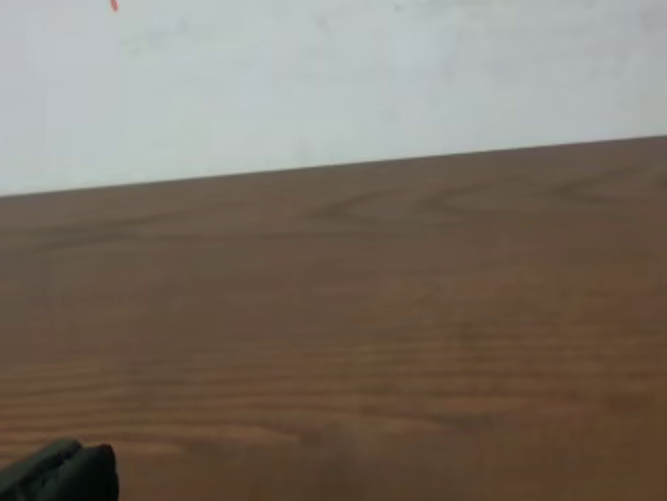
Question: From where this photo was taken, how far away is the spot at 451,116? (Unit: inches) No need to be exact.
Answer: Approximately 23 inches.

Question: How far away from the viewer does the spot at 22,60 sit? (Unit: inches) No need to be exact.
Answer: Approximately 23 inches.

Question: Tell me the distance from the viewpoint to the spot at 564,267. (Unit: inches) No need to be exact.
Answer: Approximately 16 inches.

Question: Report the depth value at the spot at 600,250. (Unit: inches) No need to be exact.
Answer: Approximately 17 inches.

